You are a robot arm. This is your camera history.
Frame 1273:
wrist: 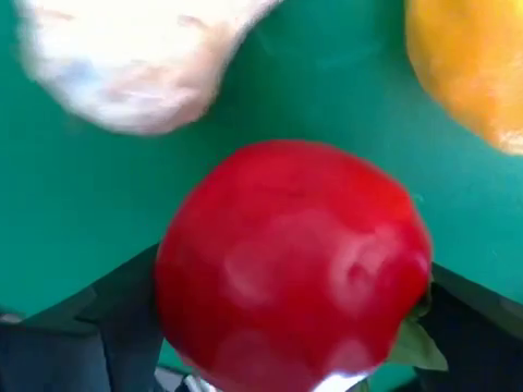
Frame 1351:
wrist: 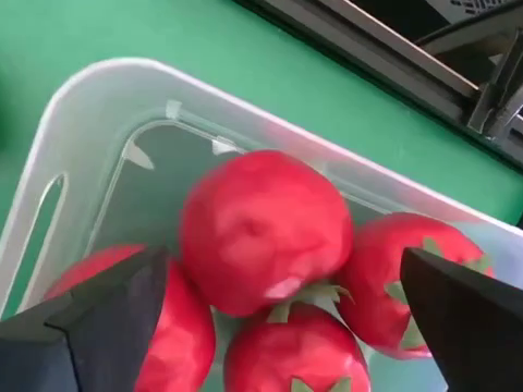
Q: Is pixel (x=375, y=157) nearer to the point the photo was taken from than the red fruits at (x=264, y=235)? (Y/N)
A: N
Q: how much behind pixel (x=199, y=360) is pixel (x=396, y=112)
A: ~7.3 centimeters
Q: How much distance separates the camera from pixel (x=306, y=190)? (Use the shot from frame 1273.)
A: ~7.5 centimeters
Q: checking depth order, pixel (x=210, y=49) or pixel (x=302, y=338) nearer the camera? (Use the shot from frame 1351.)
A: pixel (x=302, y=338)
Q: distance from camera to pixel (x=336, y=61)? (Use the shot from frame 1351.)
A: ~18.2 centimeters
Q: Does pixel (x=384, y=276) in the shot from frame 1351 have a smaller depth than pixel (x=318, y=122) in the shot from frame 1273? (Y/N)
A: N
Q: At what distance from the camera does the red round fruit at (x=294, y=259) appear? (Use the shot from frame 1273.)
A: ~7.1 centimeters
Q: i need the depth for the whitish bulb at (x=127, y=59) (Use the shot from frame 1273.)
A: ~6.8 centimeters
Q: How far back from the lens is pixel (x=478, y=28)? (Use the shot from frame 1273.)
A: ~6.8 centimeters
